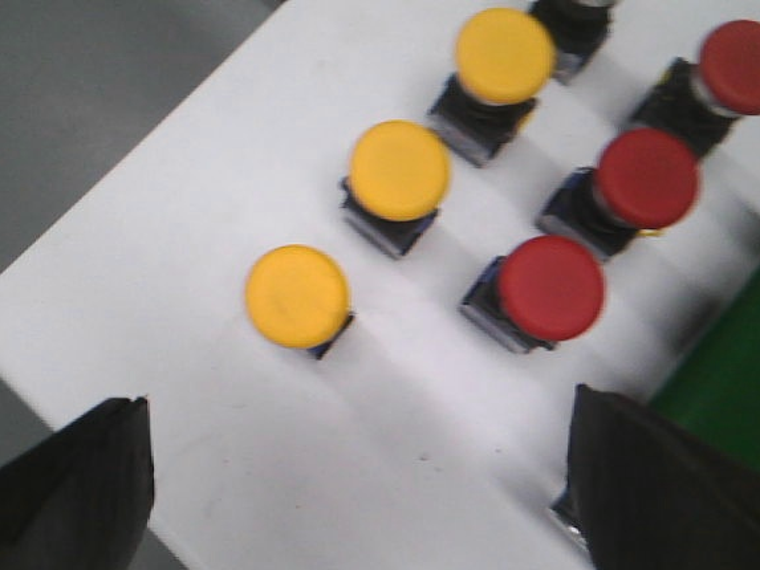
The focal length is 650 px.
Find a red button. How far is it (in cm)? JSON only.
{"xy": [549, 279], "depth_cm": 23.3}
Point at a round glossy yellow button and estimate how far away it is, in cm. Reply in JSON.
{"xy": [506, 49], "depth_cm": 24.6}
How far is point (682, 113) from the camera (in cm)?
27.4
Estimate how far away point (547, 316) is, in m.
0.231
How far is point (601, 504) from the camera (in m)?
0.103
